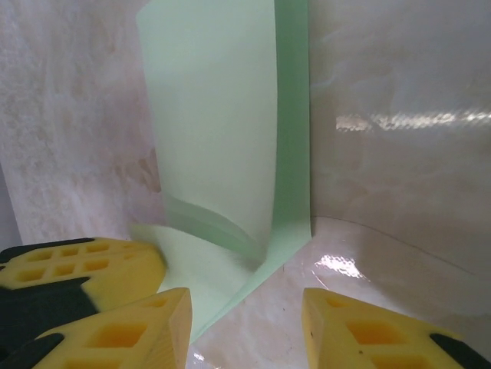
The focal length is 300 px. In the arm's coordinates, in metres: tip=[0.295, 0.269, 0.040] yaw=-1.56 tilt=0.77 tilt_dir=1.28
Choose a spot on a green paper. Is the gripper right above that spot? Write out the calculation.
Green paper: at (232, 142)
Spot straight below the gripper: (300, 266)
Offset right in the image ≈ -0.033 m
Offset up in the image ≈ 0.045 m
Image right, in the arm's axes = (cos(yaw), sin(yaw)) = (cos(-1.56), sin(-1.56)) = (0.011, -1.000)
Image up, in the arm's axes = (-sin(yaw), cos(yaw)) = (1.000, 0.011)
Move = offset right × image right + offset up × image up = -0.033 × (0.011, -1.000) + 0.045 × (1.000, 0.011) = (0.045, 0.033) m
New position = tip + move = (0.295, 0.269) + (0.045, 0.033) = (0.340, 0.302) m
Length of the move = √(0.045² + 0.033²) = 0.056 m
Lined up (within 0.02 m)? 0.056 ≥ 0.02, so no
